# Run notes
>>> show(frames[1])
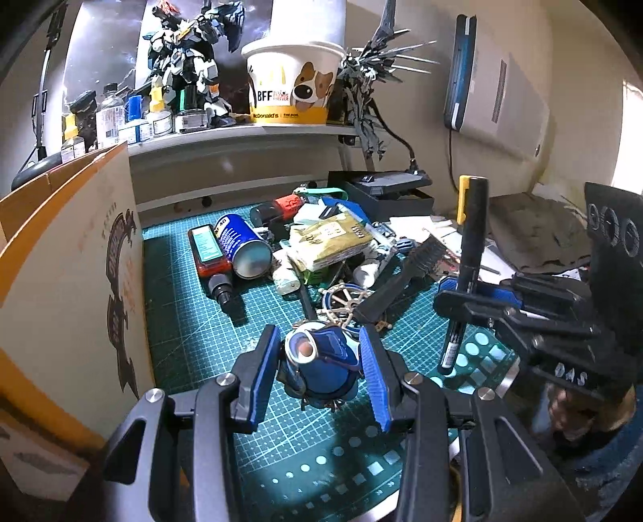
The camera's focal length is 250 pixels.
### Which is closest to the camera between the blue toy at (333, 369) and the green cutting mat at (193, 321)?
blue toy

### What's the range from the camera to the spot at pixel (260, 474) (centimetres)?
11.2

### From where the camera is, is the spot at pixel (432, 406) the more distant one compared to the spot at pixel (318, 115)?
No

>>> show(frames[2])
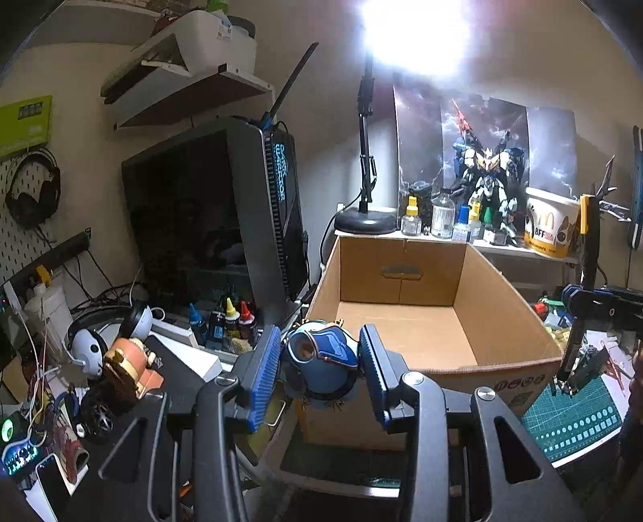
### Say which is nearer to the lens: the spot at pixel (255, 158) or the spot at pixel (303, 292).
spot at pixel (255, 158)

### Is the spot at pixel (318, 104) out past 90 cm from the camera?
No

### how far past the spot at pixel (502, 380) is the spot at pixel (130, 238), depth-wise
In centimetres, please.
49.7

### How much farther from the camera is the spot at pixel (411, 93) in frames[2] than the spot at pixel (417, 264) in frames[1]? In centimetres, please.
18.7

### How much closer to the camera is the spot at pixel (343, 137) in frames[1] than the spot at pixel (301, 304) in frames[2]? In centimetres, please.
12.6

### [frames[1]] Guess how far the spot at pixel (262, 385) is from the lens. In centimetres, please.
8.0

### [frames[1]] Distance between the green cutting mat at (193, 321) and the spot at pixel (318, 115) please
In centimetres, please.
33.8

